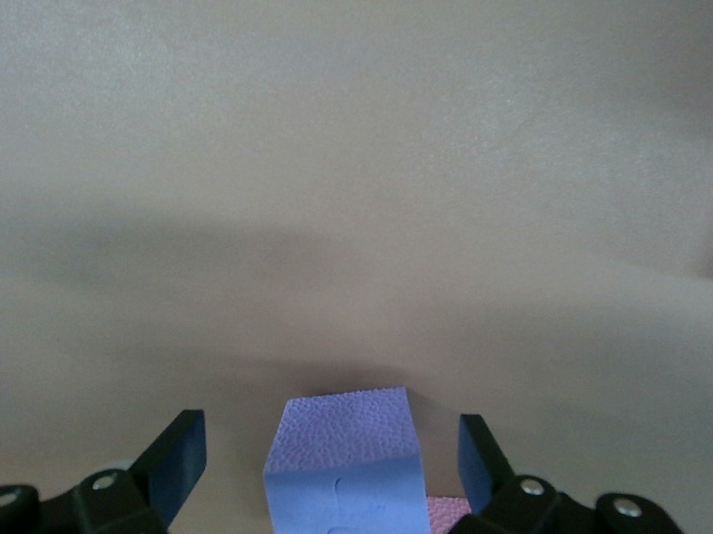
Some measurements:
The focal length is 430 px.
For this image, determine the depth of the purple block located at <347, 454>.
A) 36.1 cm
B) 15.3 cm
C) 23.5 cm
B
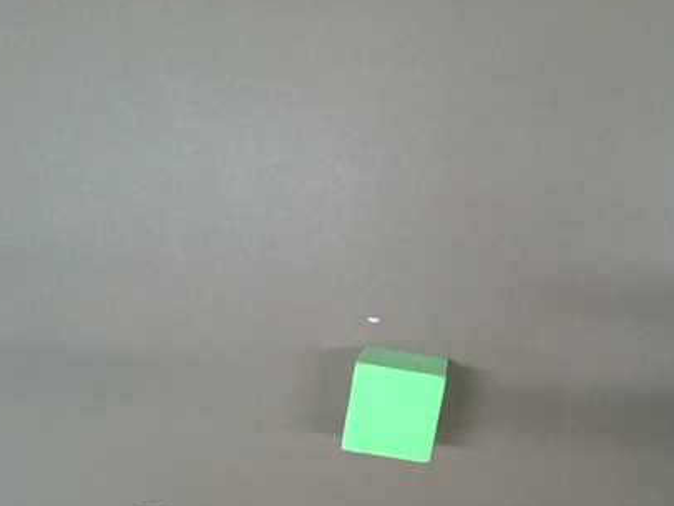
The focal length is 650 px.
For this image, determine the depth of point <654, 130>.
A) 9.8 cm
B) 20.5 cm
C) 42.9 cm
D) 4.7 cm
C
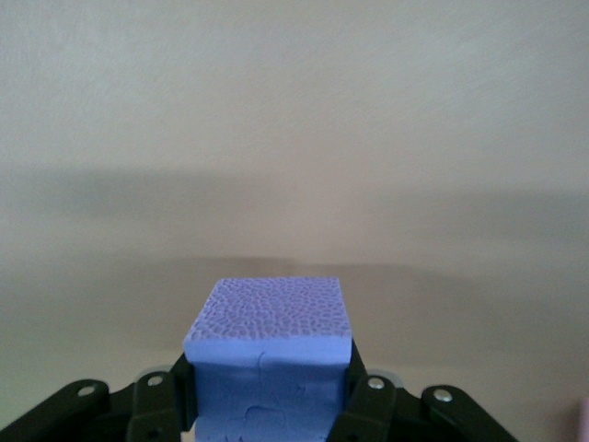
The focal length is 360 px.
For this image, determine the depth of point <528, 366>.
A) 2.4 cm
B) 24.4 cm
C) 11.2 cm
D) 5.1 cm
B
